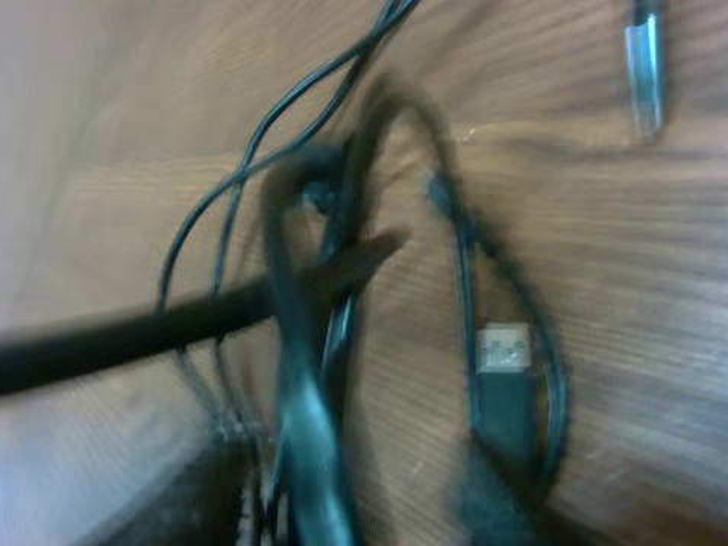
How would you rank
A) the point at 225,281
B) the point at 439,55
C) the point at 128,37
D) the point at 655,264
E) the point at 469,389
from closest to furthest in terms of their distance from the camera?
the point at 655,264, the point at 469,389, the point at 439,55, the point at 225,281, the point at 128,37

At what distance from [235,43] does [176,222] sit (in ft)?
0.477

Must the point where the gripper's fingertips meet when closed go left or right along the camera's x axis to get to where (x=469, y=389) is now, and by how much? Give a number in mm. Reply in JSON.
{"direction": "right", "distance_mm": 33}

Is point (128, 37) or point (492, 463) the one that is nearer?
point (492, 463)

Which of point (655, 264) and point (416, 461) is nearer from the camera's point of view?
point (655, 264)

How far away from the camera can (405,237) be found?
18.8 centimetres

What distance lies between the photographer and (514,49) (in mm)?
176

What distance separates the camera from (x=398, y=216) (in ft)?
0.637

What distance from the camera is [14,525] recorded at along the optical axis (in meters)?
0.427

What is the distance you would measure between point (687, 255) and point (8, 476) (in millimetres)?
604

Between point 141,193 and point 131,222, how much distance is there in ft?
0.090

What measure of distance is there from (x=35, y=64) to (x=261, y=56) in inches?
19.70

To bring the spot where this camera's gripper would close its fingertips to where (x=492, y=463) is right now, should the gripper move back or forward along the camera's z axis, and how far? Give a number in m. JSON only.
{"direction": "back", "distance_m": 0.019}

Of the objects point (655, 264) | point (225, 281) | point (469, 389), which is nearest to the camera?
point (655, 264)

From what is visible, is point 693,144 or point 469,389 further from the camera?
point 469,389

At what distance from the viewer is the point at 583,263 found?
0.137 metres

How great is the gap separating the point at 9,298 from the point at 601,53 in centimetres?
75.4

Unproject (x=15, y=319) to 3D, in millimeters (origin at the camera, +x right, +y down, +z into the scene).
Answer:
(-475, 63, 663)

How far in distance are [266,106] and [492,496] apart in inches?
11.04

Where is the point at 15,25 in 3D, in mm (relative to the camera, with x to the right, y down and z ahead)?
(-450, -321, 626)

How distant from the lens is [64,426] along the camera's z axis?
0.406m

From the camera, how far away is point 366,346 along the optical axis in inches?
7.36

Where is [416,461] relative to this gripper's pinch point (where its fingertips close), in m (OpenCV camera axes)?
(0.017, 0.026, 0.062)

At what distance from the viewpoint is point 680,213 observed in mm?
123

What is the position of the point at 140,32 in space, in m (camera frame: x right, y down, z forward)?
(-0.290, -0.312, 0.630)

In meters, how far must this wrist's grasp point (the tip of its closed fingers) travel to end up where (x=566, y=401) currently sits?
0.064

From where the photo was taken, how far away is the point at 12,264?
654 millimetres
